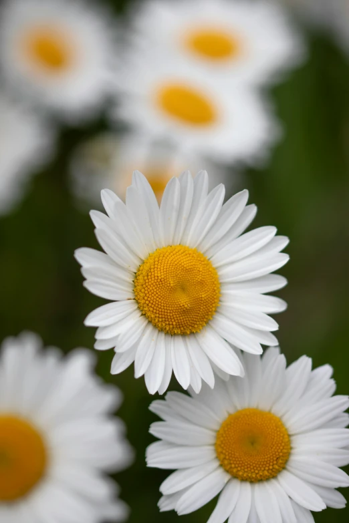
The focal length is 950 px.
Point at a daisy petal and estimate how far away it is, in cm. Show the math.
Location: (202, 492)
Opposite edges: (177, 512), (226, 473)
Size in the image = √((226 - 177)² + (512 - 473)²) = 63 px
Real size ≈ 1.4 cm
Depth = focal length × real size / size in the image = 950 × 1.4 / 63 = 21.1 cm
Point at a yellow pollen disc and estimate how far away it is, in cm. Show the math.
Location: (177, 289)
Opposite edges: (161, 248), (194, 332)
Size in the image = √((194 - 161)² + (332 - 248)²) = 90 px
Real size ≈ 2.0 cm
Depth = focal length × real size / size in the image = 950 × 2.0 / 90 = 21.1 cm
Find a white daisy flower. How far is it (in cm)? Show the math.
Location: (182, 281)
Opposite edges: (170, 181), (198, 389)
Size in the image = √((198 - 170)² + (389 - 181)²) = 210 px
Real size ≈ 4.8 cm
Depth = focal length × real size / size in the image = 950 × 4.8 / 210 = 21.7 cm
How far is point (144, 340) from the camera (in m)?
0.210
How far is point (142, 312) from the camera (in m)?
0.213
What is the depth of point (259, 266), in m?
0.217
